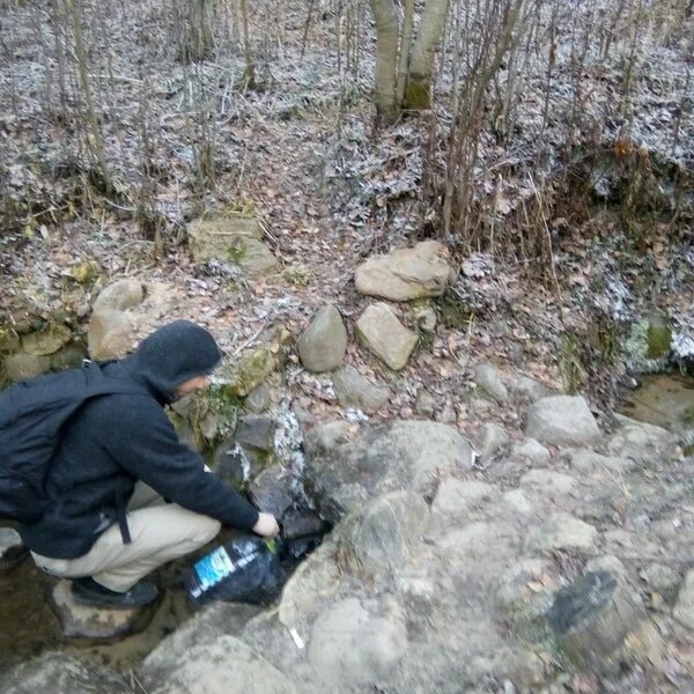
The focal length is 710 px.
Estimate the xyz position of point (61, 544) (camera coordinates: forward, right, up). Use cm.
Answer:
(327, -131, -91)

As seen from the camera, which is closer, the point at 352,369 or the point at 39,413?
the point at 39,413

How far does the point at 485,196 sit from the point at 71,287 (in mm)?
3399

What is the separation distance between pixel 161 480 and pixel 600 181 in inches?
196

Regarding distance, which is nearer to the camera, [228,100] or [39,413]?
[39,413]

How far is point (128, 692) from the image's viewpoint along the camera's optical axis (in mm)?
3076

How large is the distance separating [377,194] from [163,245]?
1.87 metres

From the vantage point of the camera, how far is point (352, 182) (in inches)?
252

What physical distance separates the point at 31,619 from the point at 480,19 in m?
5.79

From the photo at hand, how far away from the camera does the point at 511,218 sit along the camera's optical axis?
5.92m

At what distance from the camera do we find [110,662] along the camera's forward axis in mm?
3547

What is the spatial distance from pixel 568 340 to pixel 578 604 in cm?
331

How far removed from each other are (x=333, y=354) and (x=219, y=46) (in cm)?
486

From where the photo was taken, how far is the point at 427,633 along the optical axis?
2.98 meters

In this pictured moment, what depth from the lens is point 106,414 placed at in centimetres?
300

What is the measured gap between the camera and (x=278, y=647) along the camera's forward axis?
3127mm

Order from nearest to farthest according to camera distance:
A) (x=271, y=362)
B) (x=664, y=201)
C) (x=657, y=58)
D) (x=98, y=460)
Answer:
1. (x=98, y=460)
2. (x=271, y=362)
3. (x=664, y=201)
4. (x=657, y=58)

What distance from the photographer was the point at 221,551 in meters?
3.72

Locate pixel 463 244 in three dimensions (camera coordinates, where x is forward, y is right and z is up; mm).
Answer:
(5684, 931, 820)

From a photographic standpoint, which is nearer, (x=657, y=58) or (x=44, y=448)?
(x=44, y=448)

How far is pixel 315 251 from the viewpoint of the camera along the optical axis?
19.6 ft

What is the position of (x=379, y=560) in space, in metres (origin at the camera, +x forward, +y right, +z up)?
(3.40, 0.16, -1.02)

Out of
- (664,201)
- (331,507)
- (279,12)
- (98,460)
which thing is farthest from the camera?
(279,12)
